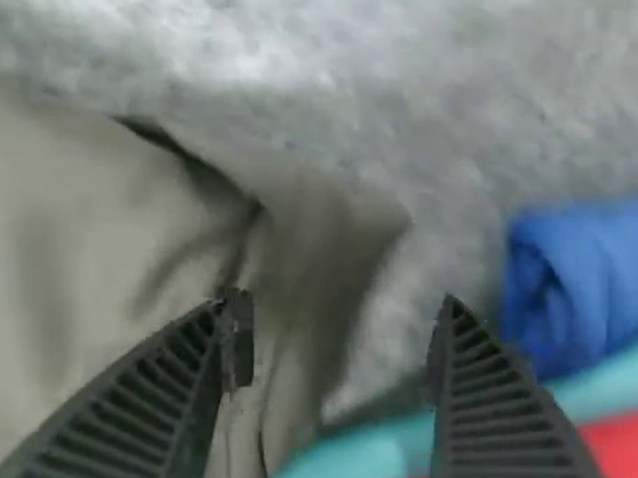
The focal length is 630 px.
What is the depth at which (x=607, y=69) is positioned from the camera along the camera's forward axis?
0.147 m

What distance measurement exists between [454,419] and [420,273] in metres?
0.066

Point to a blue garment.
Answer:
(621,271)

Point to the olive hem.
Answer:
(7, 236)

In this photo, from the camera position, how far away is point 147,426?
9.1 cm

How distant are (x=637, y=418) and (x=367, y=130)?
0.257 ft

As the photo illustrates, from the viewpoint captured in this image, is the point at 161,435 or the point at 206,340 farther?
the point at 206,340

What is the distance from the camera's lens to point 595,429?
0.377ft

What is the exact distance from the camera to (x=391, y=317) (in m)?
0.160

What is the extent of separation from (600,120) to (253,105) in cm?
8.2

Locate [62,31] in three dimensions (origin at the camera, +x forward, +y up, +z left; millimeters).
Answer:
(132, 45, 55)

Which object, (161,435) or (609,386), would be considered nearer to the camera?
(161,435)

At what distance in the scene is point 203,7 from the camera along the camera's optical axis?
0.134m

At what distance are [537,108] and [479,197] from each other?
0.025 m

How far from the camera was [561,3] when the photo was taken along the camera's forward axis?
14.1 cm

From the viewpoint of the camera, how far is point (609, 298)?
12.5cm

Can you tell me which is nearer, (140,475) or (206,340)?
(140,475)

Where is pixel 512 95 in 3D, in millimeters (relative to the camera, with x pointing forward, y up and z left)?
(146, 33, -45)

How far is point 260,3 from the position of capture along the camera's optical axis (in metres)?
0.135
